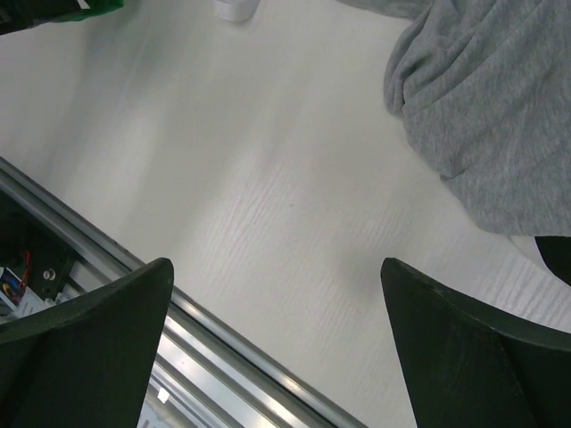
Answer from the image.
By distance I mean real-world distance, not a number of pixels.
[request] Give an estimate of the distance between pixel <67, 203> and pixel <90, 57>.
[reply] 17.6 cm
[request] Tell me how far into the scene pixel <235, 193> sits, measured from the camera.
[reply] 32.6 cm
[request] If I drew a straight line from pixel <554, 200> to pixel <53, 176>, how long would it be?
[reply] 49.6 cm
